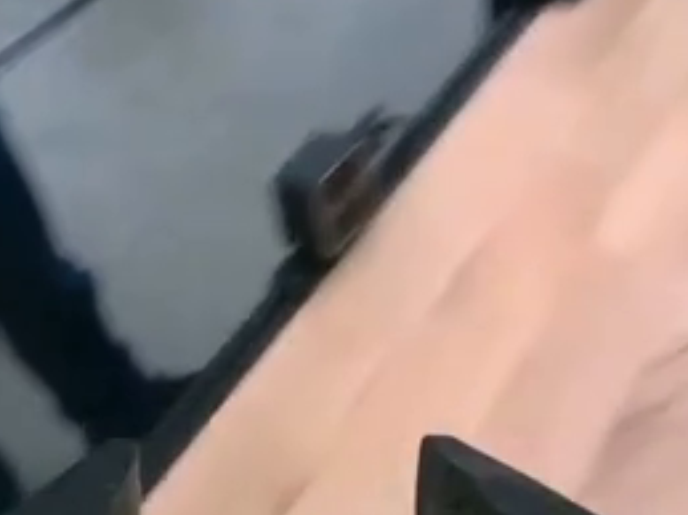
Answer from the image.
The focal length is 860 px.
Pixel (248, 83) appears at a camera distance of 216 centimetres.
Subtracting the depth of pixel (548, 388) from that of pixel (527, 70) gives 17 centimetres.
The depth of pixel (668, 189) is 45 centimetres.
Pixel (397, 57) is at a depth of 215 centimetres.
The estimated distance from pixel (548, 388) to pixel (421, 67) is 179 centimetres.
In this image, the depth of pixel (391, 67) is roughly 211 centimetres.
